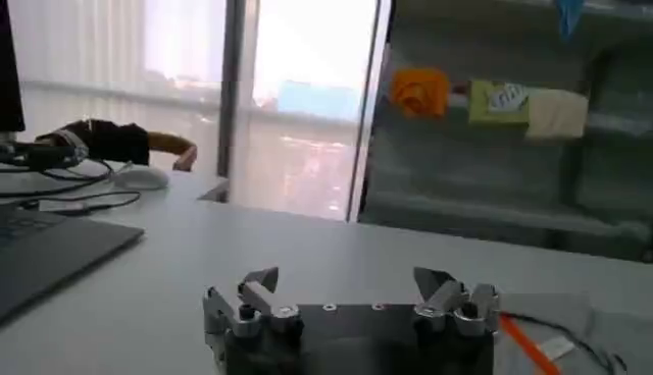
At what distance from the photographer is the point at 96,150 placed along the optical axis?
148.2 centimetres

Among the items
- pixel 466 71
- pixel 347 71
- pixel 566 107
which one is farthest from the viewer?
pixel 347 71

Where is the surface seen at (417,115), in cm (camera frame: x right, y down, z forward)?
(29.7, -25.1, 110.8)

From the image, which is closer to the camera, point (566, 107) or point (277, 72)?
point (566, 107)

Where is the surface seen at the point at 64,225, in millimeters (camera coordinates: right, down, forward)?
(-334, 43, 424)

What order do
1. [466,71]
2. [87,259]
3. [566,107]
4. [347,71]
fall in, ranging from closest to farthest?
[87,259] → [566,107] → [466,71] → [347,71]

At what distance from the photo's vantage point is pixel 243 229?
530 millimetres

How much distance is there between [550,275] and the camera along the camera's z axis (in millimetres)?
514

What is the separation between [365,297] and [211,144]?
5.334 feet

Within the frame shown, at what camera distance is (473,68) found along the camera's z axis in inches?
57.19

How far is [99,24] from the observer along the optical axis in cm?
172.0

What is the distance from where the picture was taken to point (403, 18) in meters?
1.390

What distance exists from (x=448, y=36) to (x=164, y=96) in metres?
1.437

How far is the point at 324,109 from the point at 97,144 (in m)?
1.053

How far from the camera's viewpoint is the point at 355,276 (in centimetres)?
42.7

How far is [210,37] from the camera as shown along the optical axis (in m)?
1.699

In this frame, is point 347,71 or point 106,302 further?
point 347,71

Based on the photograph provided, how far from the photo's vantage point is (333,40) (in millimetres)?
1632

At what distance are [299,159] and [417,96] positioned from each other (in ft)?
2.725

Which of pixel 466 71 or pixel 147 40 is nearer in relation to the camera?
pixel 466 71

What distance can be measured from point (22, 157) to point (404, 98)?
984 mm

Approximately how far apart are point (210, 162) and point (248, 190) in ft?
0.840

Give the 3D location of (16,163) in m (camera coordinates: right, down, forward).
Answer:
(-0.581, -0.053, 0.625)
